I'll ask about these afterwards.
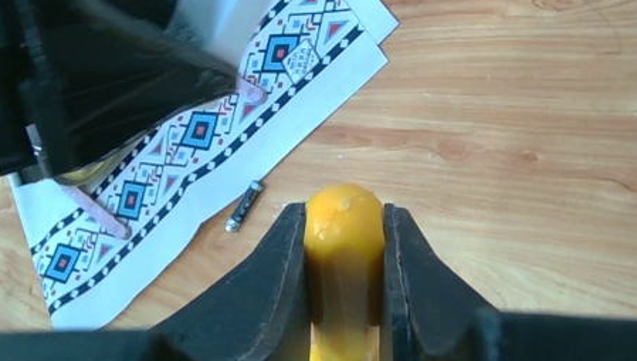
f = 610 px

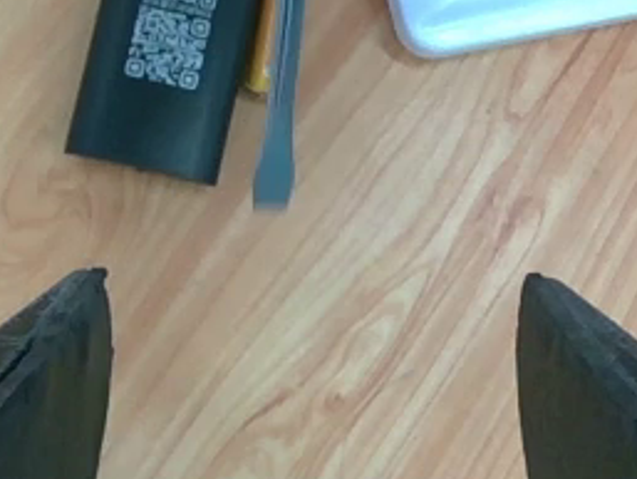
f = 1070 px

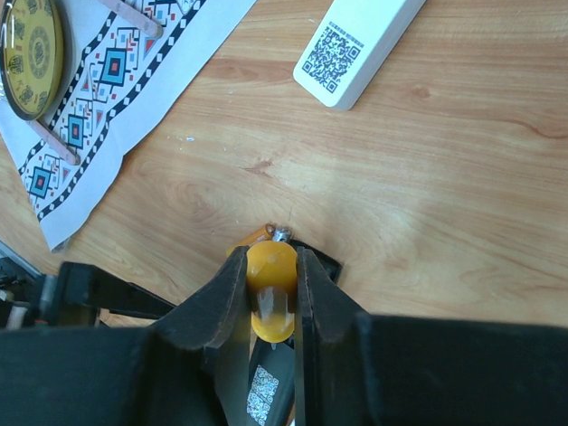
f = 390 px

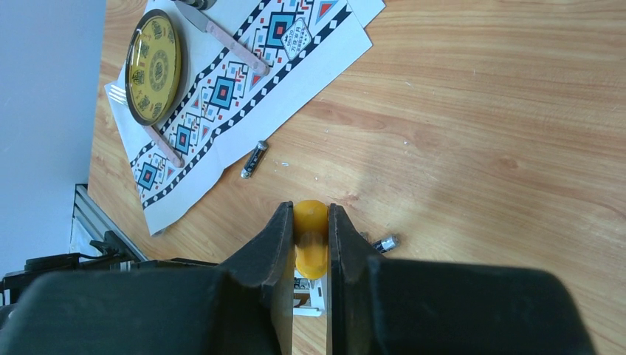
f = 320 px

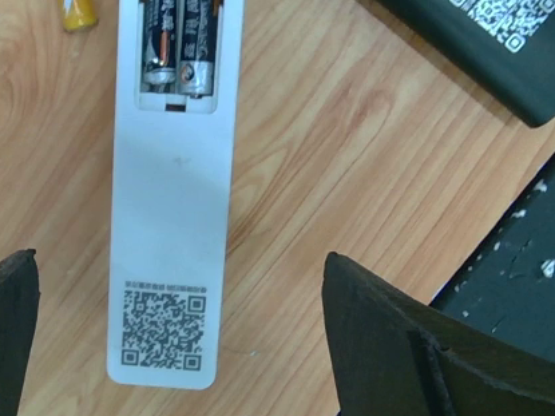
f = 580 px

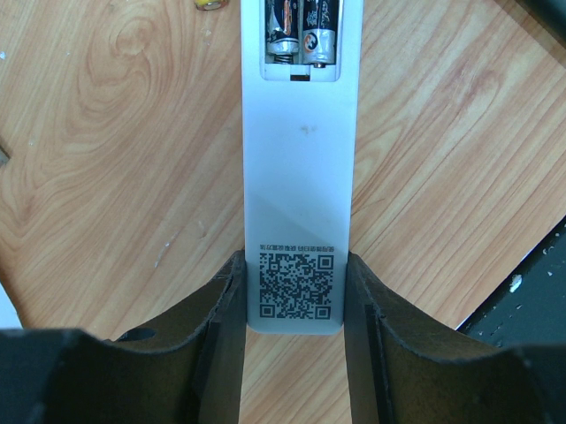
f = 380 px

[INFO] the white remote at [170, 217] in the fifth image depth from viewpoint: 17.0 cm
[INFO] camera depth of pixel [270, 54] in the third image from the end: 30.0 cm
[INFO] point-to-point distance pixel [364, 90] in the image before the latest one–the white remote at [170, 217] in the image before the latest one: 7.4 cm
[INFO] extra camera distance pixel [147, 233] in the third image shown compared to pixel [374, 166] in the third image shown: 12.9 cm
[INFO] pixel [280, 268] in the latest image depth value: 13.0 cm
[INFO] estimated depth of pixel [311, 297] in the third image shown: 9.5 cm
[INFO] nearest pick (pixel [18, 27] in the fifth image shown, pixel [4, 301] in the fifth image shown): pixel [4, 301] in the fifth image shown
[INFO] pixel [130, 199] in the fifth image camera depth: 16.7 cm
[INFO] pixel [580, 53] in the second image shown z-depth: 30.0 cm
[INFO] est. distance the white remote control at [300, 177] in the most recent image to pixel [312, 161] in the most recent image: 0.6 cm
